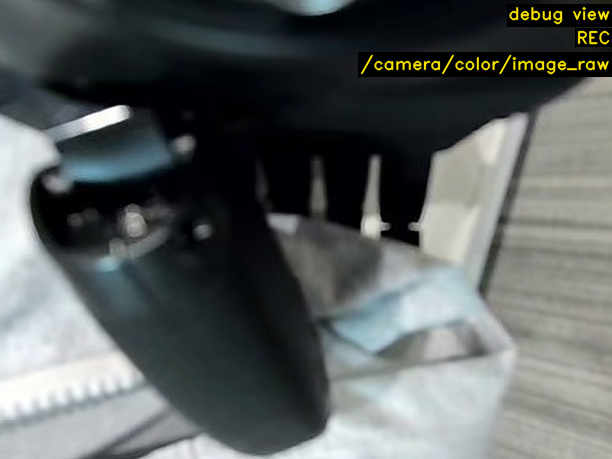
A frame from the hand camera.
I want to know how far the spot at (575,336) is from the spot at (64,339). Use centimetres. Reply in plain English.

The distance separating the spot at (575,336) and the spot at (64,339) is roughly 53.2 cm.

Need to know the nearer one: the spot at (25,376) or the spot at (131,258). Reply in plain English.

Depth-wise, of the spot at (25,376) and the spot at (131,258), the nearer is the spot at (131,258).

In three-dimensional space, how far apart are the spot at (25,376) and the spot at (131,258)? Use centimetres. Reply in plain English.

The spot at (25,376) and the spot at (131,258) are 9.3 cm apart.

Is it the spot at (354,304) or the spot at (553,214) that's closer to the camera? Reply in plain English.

Looking at the spot at (354,304) and the spot at (553,214), the camera sits closer to the spot at (354,304).

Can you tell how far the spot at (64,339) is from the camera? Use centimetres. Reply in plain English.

The camera depth at the spot at (64,339) is 12.5 cm.

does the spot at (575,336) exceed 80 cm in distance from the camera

no

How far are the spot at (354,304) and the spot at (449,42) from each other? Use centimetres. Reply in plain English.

The segment joining the spot at (354,304) and the spot at (449,42) has a length of 10.0 cm.

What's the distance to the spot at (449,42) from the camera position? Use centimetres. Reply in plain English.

Judging by eye, the spot at (449,42) is 4.9 cm from the camera.

